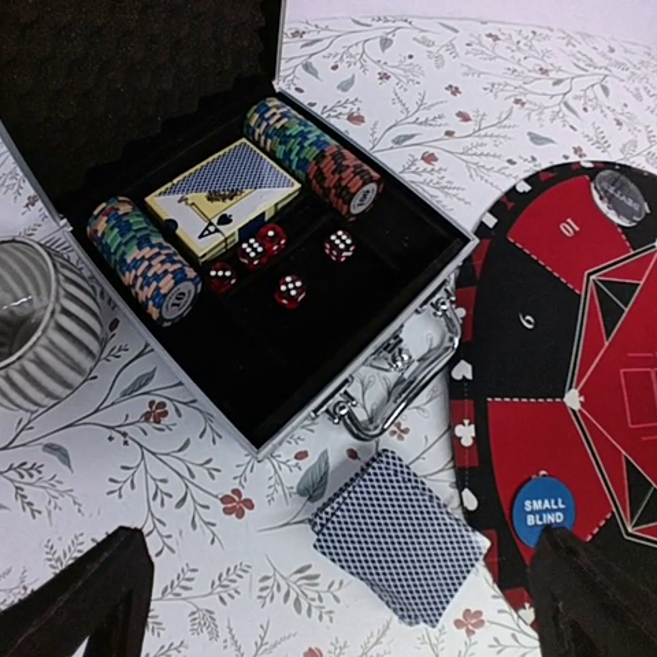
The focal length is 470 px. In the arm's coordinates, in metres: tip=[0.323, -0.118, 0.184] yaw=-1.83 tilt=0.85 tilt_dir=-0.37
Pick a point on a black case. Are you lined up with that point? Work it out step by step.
Black case: at (111, 95)
Where the gripper would land if lowered straight down: (305, 529)
Error right in the image: about -0.132 m
Error up in the image: about 0.236 m
Image right, in the arm's axes = (cos(yaw), sin(yaw)) = (cos(-1.83), sin(-1.83)) = (-0.256, -0.967)
Image up, in the arm's axes = (-sin(yaw), cos(yaw)) = (0.967, -0.256)
Move = error right * image right + error up * image up = -0.132 * (-0.256, -0.967) + 0.236 * (0.967, -0.256) = (0.262, 0.067) m
New position = tip + move = (0.323, -0.118) + (0.262, 0.067) = (0.585, -0.051) m
Length of the move = sqrt(0.262^2 + 0.067^2) = 0.270 m
Lined up (within 0.02 m)? 0.270 >= 0.02, so no
